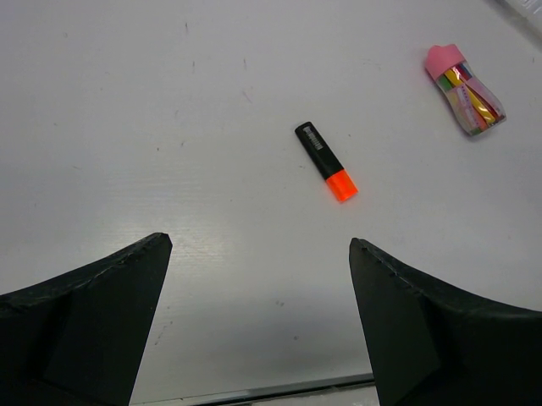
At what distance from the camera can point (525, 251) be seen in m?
0.42

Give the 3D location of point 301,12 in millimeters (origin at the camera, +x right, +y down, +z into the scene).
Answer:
(42, -262, 446)

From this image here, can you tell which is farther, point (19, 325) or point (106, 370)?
point (106, 370)

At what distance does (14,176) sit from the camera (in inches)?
13.65

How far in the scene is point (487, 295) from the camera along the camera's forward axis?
1.317 ft

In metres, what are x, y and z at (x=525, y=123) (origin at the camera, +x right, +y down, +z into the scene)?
(0.360, -0.118, 0.465)

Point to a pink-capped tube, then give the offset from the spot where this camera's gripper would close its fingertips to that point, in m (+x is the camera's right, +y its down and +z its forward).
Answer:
[467, 88], offset (0.253, -0.165, 0.265)

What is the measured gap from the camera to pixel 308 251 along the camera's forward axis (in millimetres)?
378

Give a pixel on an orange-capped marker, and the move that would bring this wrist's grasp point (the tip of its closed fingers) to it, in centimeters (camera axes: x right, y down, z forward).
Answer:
(326, 161), offset (7.1, -6.9, 24.1)

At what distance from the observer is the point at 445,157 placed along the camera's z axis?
1.419 ft

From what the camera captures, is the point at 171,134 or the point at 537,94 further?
the point at 537,94

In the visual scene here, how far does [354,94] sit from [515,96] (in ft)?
0.81

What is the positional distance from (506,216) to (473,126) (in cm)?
12.5

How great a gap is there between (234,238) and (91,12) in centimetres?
32.6

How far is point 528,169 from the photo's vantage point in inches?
17.68

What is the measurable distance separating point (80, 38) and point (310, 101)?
11.24 inches

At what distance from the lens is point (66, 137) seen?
1.192 ft

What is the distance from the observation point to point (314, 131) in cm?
39.8

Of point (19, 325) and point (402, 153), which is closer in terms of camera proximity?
point (19, 325)
